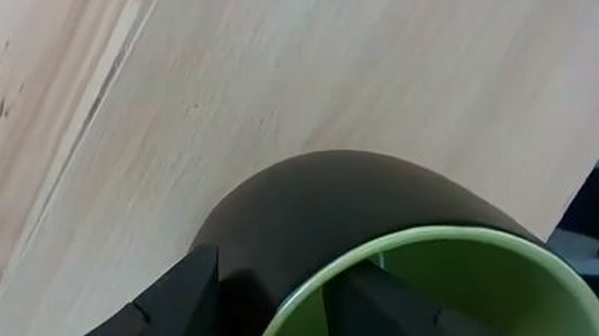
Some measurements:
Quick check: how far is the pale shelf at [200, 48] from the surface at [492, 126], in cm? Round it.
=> 12 cm
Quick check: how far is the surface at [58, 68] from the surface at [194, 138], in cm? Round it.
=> 18 cm
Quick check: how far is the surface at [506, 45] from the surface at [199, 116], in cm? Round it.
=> 13 cm
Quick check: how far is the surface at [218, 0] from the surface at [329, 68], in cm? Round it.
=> 5 cm
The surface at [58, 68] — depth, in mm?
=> 301 mm
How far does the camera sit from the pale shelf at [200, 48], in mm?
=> 179 mm
